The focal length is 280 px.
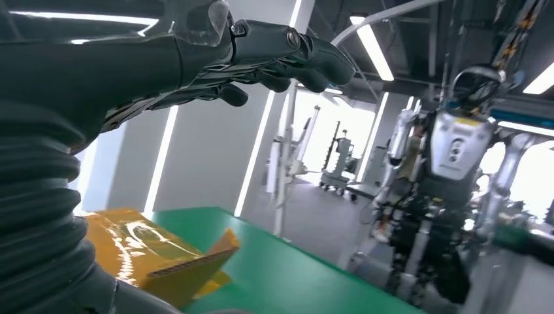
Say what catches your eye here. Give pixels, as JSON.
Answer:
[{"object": "box", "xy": [176, 258]}]

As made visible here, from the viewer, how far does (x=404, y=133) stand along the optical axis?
5.853 feet
